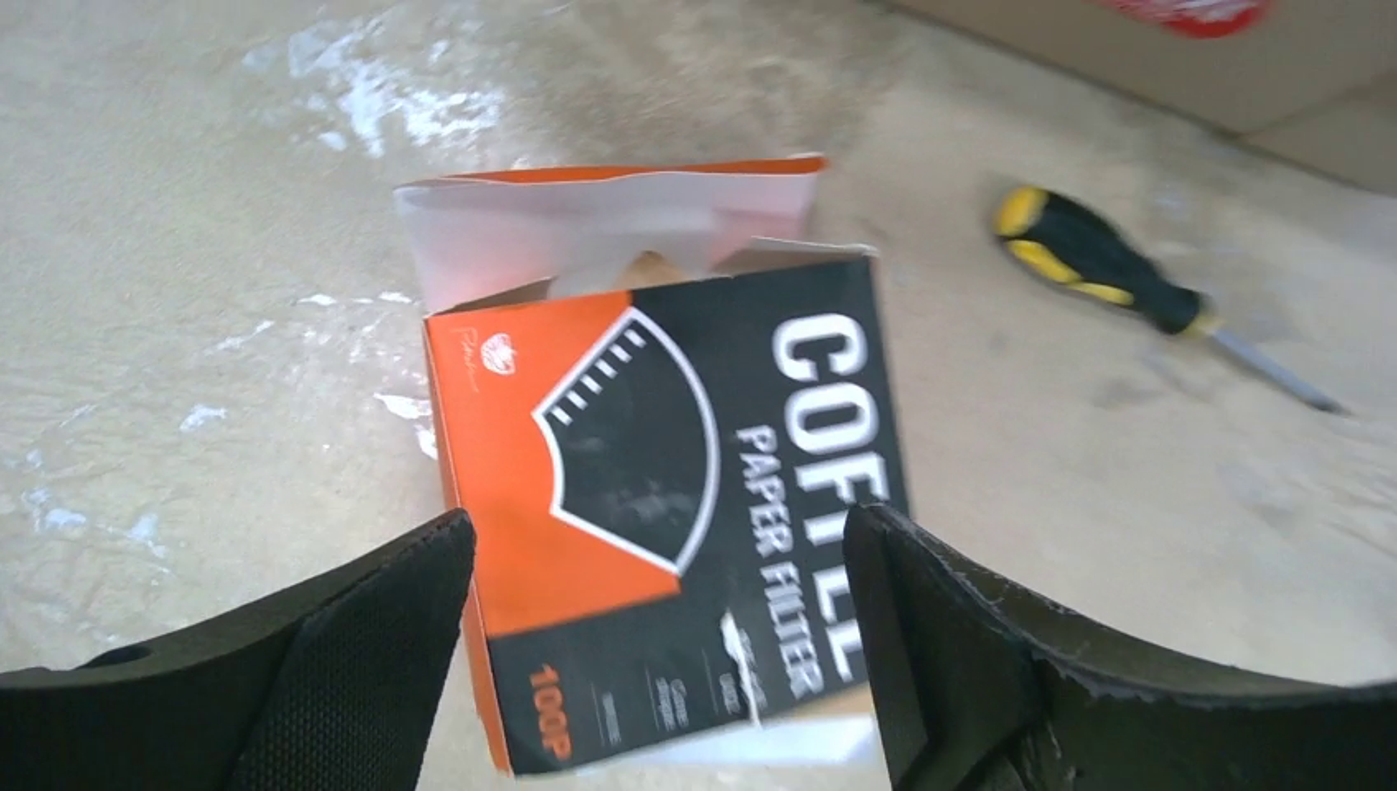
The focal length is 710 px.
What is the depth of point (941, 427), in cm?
28.2
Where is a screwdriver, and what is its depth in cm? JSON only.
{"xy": [1060, 238], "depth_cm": 26.6}
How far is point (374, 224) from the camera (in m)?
0.23
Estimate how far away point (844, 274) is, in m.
0.22
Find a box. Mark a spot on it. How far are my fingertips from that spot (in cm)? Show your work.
Where the fingertips would meet: at (671, 518), depth ≈ 14.8 cm
Box: at (666, 421), depth ≈ 20.2 cm
Ahead = object depth − fingertip depth = 20.2 − 14.8 = 5.4 cm
Right of the fingertips ≈ -0.4 cm
Down from the fingertips ≈ -1.9 cm
Total distance = √(ahead² + right² + down²) = √(5.4² + (-0.4)² + (-1.9)²) = 5.7 cm
